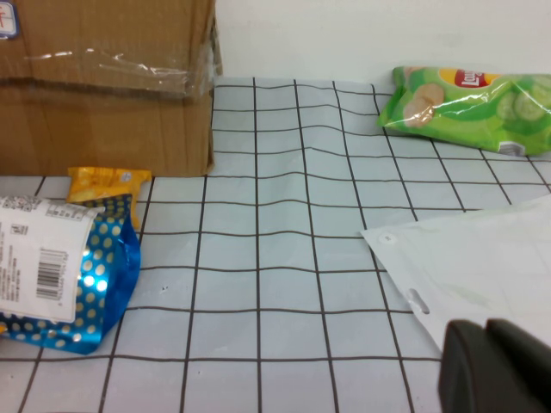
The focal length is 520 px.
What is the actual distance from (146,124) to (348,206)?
0.643 ft

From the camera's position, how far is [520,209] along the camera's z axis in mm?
513

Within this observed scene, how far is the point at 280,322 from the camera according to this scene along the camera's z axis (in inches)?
15.17

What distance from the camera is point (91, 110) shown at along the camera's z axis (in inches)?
16.69

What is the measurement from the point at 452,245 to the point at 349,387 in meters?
0.18

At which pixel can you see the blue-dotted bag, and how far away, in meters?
(60, 274), 0.339 meters

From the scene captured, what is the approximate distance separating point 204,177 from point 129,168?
0.07 meters

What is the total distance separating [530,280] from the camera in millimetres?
443

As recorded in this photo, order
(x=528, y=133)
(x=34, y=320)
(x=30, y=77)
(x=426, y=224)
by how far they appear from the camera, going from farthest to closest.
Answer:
(x=528, y=133), (x=426, y=224), (x=30, y=77), (x=34, y=320)

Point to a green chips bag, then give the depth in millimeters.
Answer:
[468, 107], 554 millimeters

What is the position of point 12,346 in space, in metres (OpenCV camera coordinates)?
(-0.172, 0.085, 0.348)

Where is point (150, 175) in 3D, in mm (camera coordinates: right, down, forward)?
(-113, -38, 480)

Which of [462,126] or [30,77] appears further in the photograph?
[462,126]

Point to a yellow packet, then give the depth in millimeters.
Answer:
(108,183), 448 millimeters

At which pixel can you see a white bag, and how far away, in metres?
(483,259), 0.456 metres

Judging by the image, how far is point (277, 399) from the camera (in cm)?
34.1

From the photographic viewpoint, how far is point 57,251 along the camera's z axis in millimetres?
340

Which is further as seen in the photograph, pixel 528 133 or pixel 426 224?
pixel 528 133

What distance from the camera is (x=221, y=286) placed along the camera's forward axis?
404 mm

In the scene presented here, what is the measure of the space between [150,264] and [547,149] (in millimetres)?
431

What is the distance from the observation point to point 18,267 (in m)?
0.34
